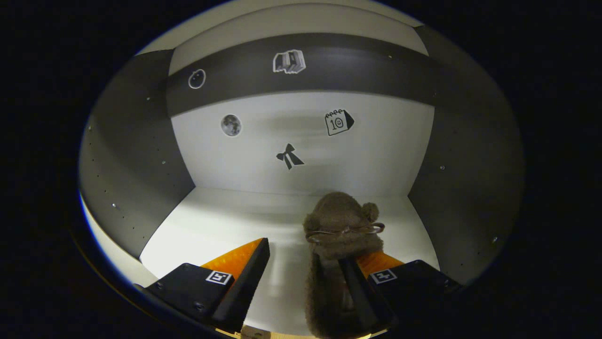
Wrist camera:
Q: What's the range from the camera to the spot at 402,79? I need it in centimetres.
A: 13.9 centimeters
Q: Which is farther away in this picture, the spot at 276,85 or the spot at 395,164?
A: the spot at 395,164
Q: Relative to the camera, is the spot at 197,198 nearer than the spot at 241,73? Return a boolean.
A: false
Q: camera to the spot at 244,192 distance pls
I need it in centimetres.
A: 29.9 centimeters
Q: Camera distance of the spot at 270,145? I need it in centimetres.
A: 23.1 centimeters
